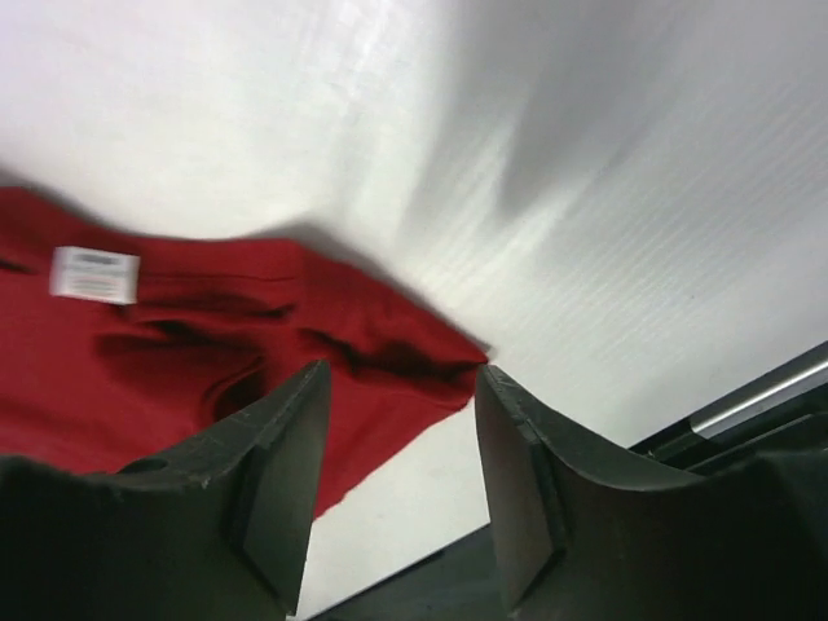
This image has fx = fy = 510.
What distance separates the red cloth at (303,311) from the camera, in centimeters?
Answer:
The depth is 18.8 centimeters.
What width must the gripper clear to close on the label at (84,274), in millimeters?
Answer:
Something like 19 millimeters.
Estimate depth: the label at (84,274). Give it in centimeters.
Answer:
Looks like 19.3 centimeters.
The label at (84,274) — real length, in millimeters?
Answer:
That's around 31 millimeters.
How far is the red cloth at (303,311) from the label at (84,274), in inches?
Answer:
Straight line: 3.4 inches.
